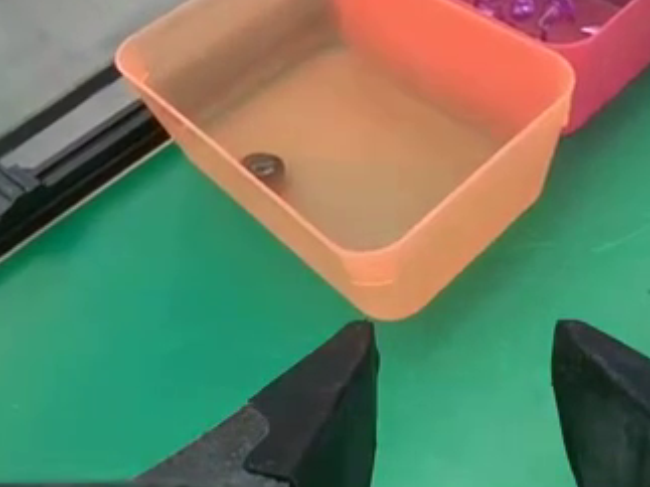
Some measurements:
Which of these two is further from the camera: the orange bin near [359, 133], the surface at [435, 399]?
the orange bin near [359, 133]
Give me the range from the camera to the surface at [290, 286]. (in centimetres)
31.9 cm
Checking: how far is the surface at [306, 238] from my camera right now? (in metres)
0.270 m
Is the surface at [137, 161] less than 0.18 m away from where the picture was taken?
no
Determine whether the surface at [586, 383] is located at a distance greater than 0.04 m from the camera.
yes
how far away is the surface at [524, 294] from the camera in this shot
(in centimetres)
28.6 cm
